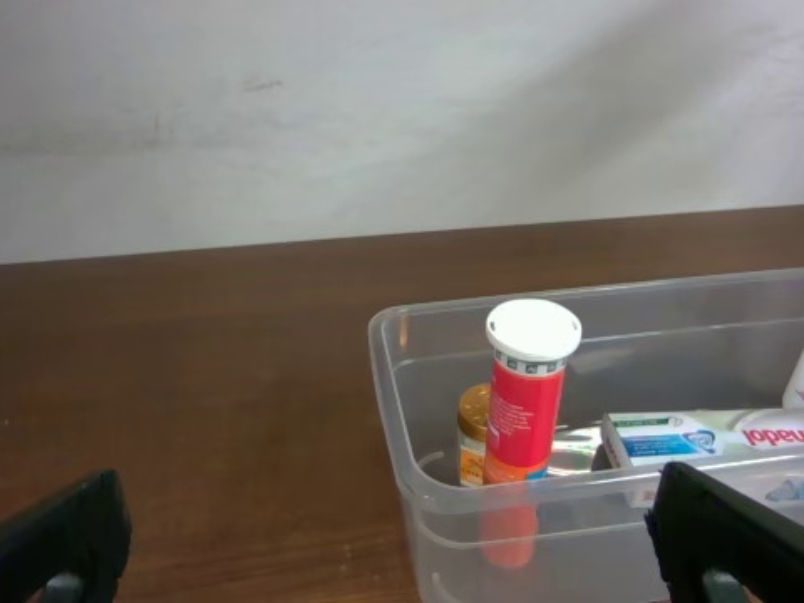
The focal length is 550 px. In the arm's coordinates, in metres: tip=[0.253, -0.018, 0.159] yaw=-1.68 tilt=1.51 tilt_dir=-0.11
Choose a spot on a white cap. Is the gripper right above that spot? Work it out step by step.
White cap: at (533, 329)
Where the gripper would land: below the image
Offset right in the image ≈ 0.051 m
Offset up in the image ≈ 0.104 m
Image right, in the arm's axes = (cos(yaw), sin(yaw)) = (cos(-1.68), sin(-1.68)) = (-0.109, -0.994)
Image up, in the arm's axes = (-sin(yaw), cos(yaw)) = (0.994, -0.109)
Move = offset right × image right + offset up × image up = 0.051 × (-0.109, -0.994) + 0.104 × (0.994, -0.109) = (0.098, -0.062) m
Goal = tip + move = (0.253, -0.018) + (0.098, -0.062) = (0.351, -0.080) m
Distance to move = √(0.098² + (-0.062)²) = 0.116 m
Lined up (within 0.02 m)? 0.116 ≥ 0.02, so no
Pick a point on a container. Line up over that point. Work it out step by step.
Container: at (692, 340)
Where the gripper would land: below the image
Offset right in the image ≈ 0.182 m
Offset up in the image ≈ 0.212 m
Image right, in the arm's axes = (cos(yaw), sin(yaw)) = (cos(-1.68), sin(-1.68)) = (-0.109, -0.994)
Image up, in the arm's axes = (-sin(yaw), cos(yaw)) = (0.994, -0.109)
Move = offset right × image right + offset up × image up = 0.182 × (-0.109, -0.994) + 0.212 × (0.994, -0.109) = (0.191, -0.204) m
Goal = tip + move = (0.253, -0.018) + (0.191, -0.204) = (0.444, -0.222) m
Distance to move = √(0.191² + (-0.204)²) = 0.279 m
Lined up before moving (within 0.02 m)? 0.279 ≥ 0.02, so no
